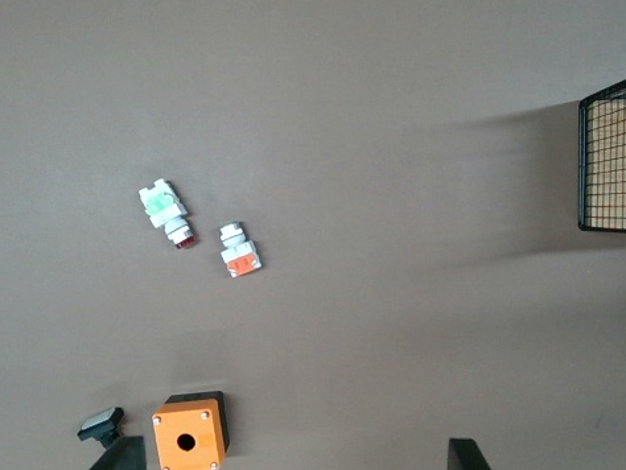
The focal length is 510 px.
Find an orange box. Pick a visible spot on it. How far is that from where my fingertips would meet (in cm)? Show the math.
Where the fingertips would meet: pixel (296, 467), depth ≈ 16.4 cm
Orange box: pixel (190, 427), depth ≈ 60.3 cm
Ahead = object depth − fingertip depth = 60.3 − 16.4 = 43.9 cm
Right of the fingertips ≈ -15.3 cm
Down from the fingertips ≈ 11.9 cm
Distance = √(ahead² + right² + down²) = √(43.9² + (-15.3)² + 11.9²) = 48.0 cm
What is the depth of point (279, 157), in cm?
62.5
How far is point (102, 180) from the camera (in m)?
0.629
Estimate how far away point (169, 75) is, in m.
0.613
